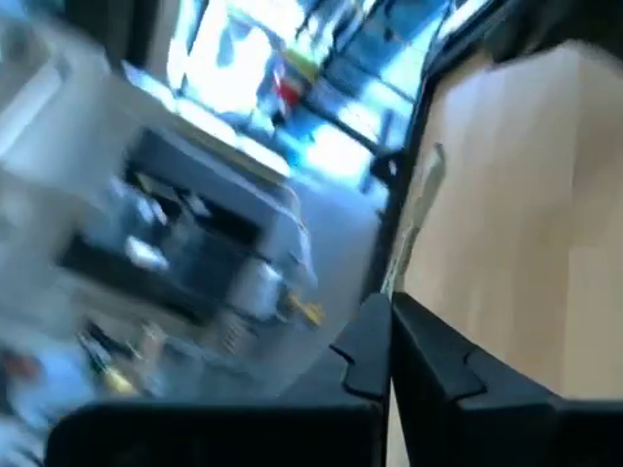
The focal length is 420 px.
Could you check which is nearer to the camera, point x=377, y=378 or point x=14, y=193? point x=377, y=378
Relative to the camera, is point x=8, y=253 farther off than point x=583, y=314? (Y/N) Y
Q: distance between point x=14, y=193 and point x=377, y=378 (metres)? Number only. 3.96
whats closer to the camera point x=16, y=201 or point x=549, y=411 point x=549, y=411
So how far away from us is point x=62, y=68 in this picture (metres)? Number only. 3.48
